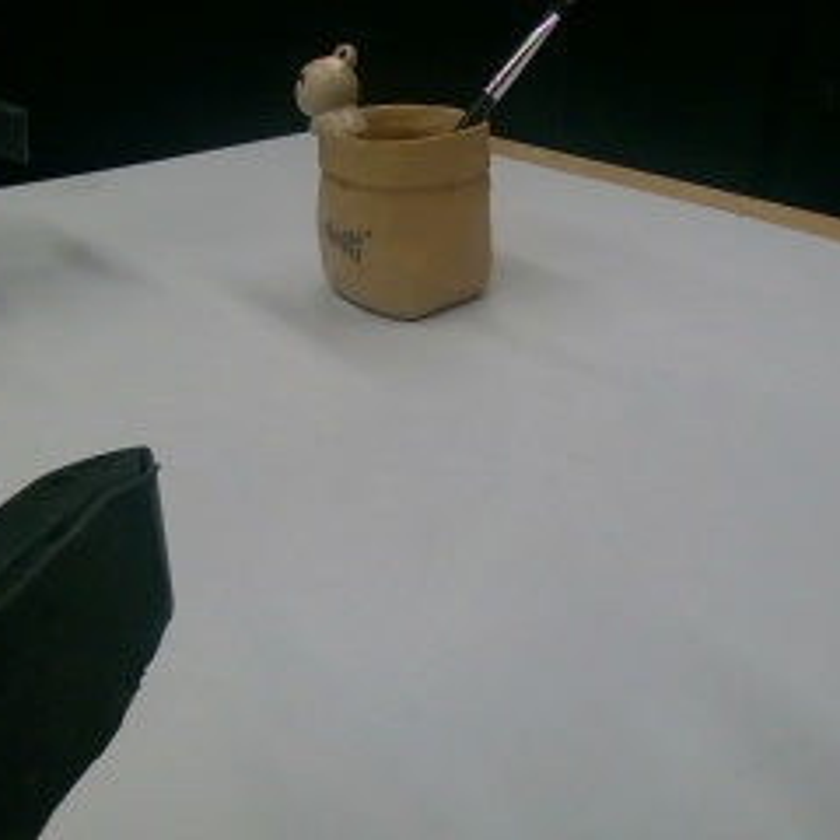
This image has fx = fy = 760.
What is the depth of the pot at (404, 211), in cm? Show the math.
Physical size ≈ 7.3 cm
Edge pixels: (321, 192), (487, 166)
Size in the image = √((487 - 321)² + (192 - 166)²) = 168 px
Distance from the camera = focal length · physical size / size in the image = 760 · 7.3 / 168 = 33.0 cm
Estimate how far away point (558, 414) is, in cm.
27.2
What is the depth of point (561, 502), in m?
0.230
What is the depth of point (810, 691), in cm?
17.0
